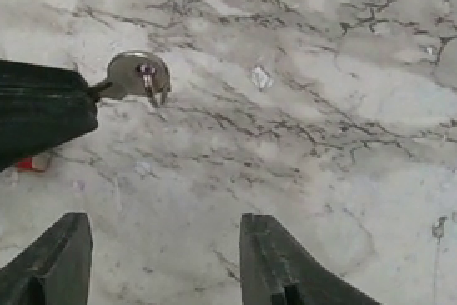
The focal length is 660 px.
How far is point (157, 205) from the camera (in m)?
0.303
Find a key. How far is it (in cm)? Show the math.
Pixel: (139, 75)
Opposite edges: (108, 73), (170, 82)
Size in pixels = √((170 − 108)² + (82 − 73)²) = 63 px
Actual size ≈ 1.7 cm
Depth = focal length × actual size / size in pixels = 660 × 1.7 / 63 = 17.8 cm
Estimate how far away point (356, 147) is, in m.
0.281
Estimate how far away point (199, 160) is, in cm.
29.9
